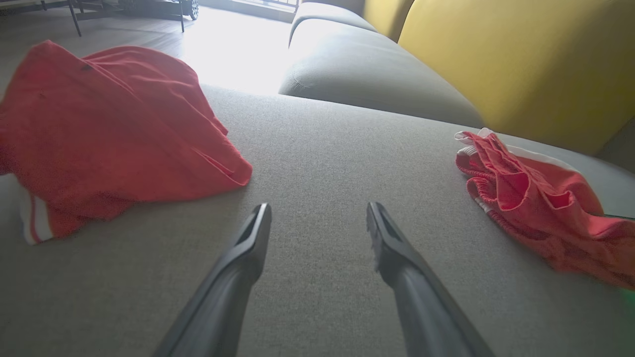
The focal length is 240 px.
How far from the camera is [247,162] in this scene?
22.5 cm

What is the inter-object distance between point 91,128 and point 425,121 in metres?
0.442

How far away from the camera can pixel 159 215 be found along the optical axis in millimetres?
178

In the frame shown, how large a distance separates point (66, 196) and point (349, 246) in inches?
7.60

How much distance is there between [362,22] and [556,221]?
6.180 feet

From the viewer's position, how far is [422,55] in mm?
1112

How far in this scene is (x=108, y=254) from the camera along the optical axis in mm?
154

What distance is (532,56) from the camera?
1.903 feet

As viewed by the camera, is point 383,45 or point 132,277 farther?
point 383,45

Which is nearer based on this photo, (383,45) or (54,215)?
(54,215)

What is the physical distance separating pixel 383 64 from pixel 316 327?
779 mm

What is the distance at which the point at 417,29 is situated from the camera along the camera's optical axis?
1.199 metres

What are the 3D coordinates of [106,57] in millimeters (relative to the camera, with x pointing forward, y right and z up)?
(196, -178, 112)

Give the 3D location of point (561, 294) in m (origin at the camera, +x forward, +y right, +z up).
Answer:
(0.191, 0.203, -0.088)

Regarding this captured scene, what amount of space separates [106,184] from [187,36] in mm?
2287

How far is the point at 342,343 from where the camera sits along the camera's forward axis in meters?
0.144

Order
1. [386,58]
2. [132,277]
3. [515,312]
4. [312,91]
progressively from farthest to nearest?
[386,58]
[312,91]
[515,312]
[132,277]

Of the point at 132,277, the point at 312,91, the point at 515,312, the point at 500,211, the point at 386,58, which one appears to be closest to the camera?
the point at 132,277

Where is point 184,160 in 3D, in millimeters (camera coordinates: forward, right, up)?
(192, -106, 23)

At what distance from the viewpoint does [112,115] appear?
0.171m

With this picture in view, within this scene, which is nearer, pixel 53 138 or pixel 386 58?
pixel 53 138

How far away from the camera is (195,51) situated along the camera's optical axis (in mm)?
1644

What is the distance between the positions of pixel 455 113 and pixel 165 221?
0.693 metres
